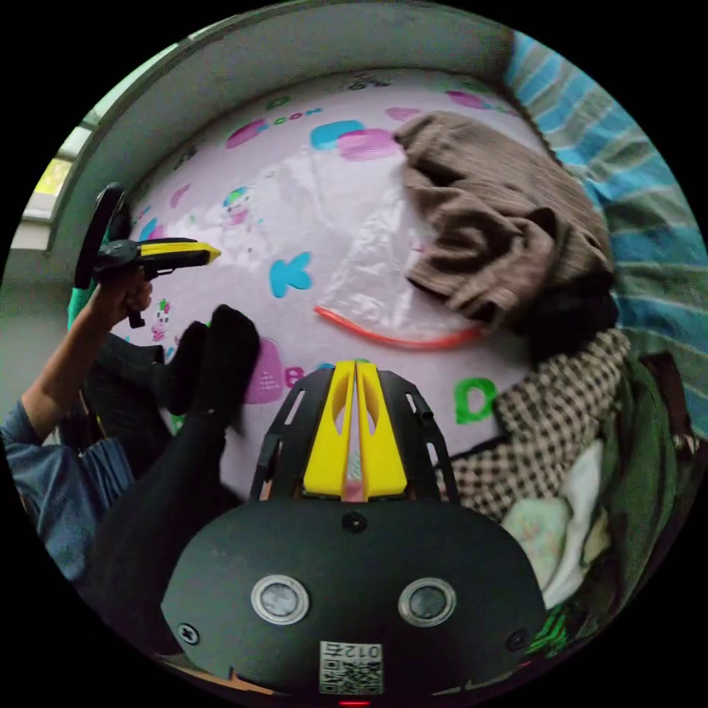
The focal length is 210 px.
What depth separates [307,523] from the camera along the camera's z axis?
42mm

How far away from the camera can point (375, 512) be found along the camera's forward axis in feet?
0.15

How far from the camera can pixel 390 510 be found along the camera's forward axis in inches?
1.81
